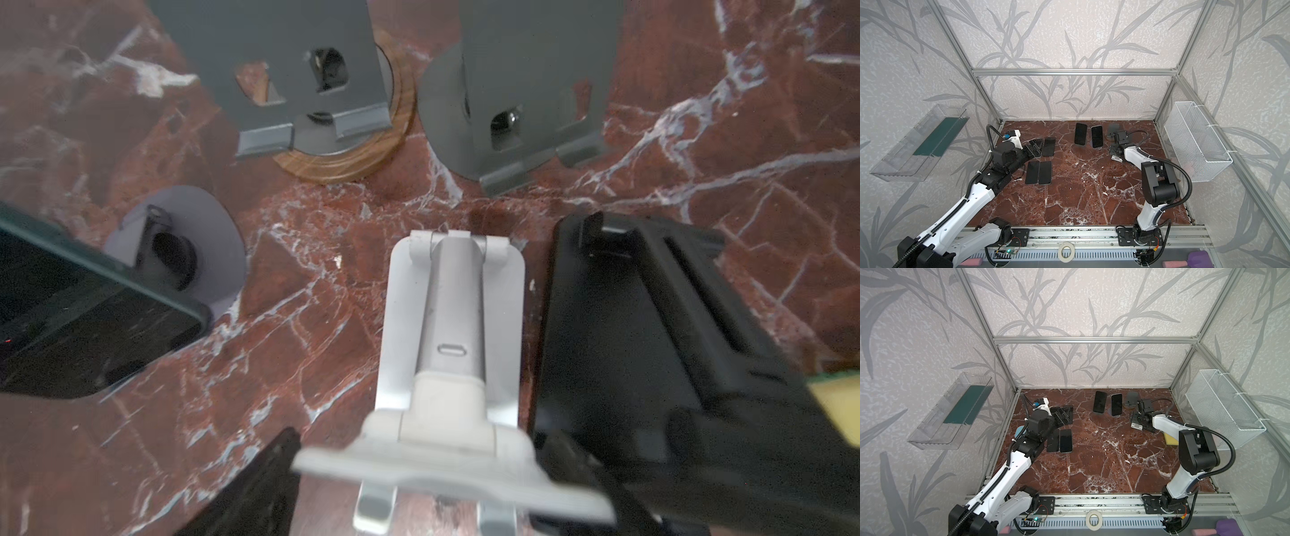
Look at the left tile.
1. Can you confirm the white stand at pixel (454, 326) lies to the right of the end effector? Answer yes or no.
yes
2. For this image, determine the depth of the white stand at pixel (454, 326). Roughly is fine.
102mm
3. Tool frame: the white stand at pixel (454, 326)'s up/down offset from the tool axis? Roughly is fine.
26mm up
